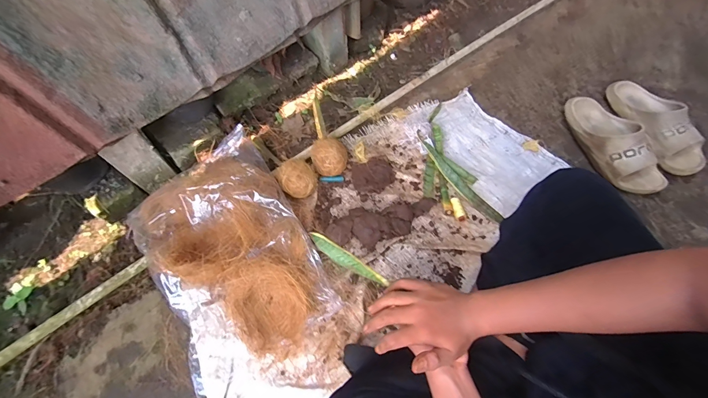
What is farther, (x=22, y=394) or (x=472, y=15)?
(x=472, y=15)

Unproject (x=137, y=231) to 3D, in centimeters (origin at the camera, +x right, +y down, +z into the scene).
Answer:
(-45.1, 6.8, 68.3)

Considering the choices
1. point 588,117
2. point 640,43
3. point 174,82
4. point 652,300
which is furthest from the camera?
point 640,43

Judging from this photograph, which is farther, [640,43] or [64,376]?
[640,43]

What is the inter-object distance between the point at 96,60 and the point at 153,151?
0.262 meters

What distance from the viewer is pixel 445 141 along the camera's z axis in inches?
33.21

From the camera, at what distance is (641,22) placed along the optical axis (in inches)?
41.30

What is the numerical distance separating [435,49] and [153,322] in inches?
39.13

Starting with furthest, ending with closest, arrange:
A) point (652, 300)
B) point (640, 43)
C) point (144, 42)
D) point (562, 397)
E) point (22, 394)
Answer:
point (640, 43), point (22, 394), point (144, 42), point (562, 397), point (652, 300)

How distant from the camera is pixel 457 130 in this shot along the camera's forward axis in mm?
856

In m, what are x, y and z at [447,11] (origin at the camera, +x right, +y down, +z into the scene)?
(0.292, -0.589, 1.027)

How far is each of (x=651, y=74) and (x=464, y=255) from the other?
33.40 inches

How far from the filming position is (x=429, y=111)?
0.876 metres

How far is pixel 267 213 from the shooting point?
666mm

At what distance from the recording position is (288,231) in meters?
0.653

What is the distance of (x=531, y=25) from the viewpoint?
1036 mm

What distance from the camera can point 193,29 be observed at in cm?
48.0

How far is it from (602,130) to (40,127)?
112.0cm

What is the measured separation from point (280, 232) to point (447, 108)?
558 mm

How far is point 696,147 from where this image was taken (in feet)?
2.681

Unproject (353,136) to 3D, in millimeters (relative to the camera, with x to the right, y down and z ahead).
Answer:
(-2, -157, 831)

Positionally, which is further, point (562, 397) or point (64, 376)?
point (64, 376)

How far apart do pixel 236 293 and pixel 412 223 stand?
398 millimetres
